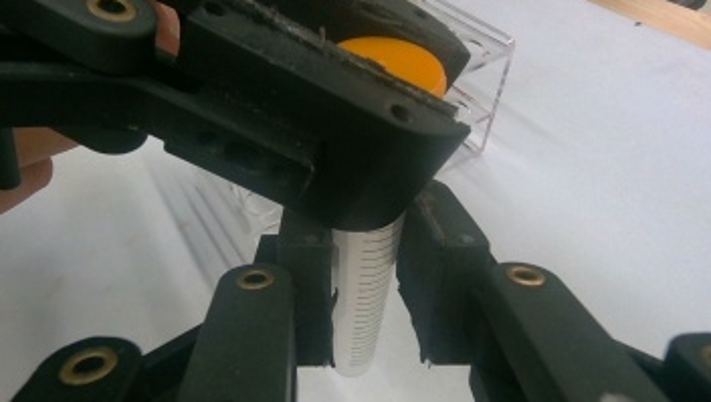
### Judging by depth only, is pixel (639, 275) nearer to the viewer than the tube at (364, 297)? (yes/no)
No.

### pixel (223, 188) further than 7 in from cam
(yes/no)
Yes.

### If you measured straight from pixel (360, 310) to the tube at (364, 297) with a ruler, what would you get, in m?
It's about 0.005 m.

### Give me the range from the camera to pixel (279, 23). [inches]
The camera is 3.3 in from pixel (279, 23).

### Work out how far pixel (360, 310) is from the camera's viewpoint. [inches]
I'd say 4.1 in.

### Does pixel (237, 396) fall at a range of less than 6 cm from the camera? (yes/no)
Yes.

